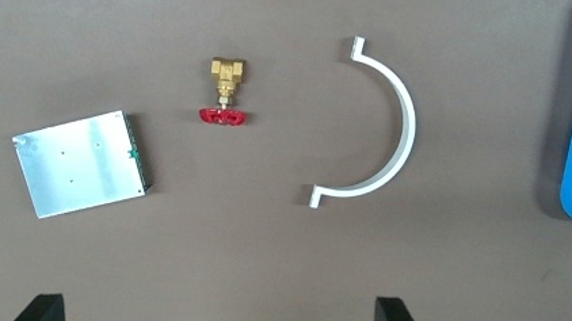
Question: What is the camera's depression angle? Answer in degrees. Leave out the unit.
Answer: 77

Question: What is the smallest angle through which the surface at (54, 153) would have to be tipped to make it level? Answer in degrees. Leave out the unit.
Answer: 0

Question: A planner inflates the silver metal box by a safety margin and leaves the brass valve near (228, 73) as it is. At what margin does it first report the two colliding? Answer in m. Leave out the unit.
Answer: 0.10

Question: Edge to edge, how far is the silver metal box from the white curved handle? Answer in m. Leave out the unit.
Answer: 0.18

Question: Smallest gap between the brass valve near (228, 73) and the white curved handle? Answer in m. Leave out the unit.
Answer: 0.11

